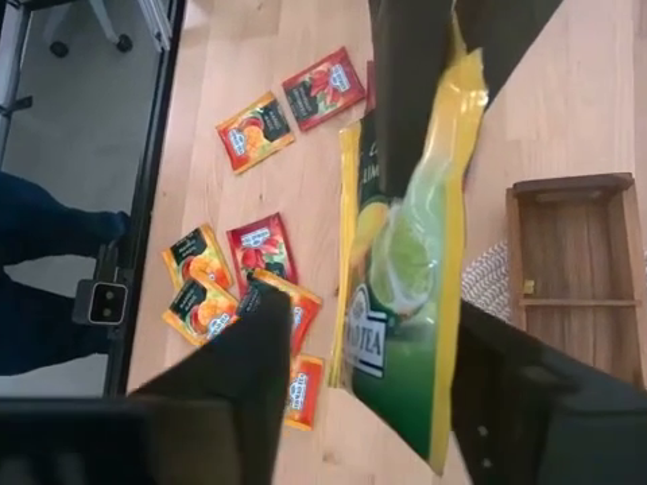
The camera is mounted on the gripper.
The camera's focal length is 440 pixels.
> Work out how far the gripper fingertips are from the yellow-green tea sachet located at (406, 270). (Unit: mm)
30 millimeters
